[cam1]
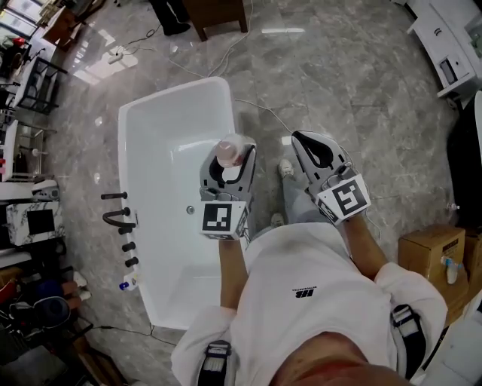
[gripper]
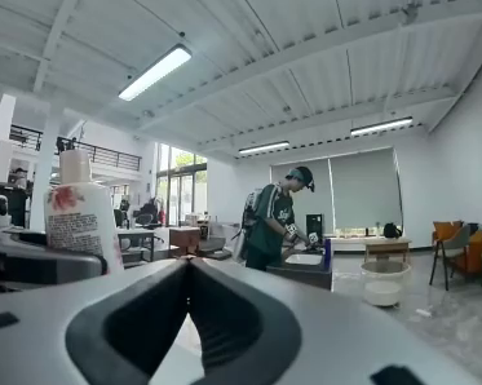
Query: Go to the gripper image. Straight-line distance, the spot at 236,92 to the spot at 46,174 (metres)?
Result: Approx. 3.13 meters.
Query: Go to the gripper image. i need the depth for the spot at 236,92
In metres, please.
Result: Approx. 2.76 meters.
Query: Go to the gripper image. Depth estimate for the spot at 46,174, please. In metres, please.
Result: Approx. 1.89 meters.
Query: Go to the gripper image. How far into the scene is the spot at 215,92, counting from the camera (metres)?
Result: Approx. 2.40 meters.
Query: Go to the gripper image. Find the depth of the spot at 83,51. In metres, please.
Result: Approx. 1.42 meters.
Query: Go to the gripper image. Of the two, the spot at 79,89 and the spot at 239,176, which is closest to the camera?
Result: The spot at 79,89.
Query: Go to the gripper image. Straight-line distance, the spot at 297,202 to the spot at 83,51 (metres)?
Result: Approx. 5.89 meters.
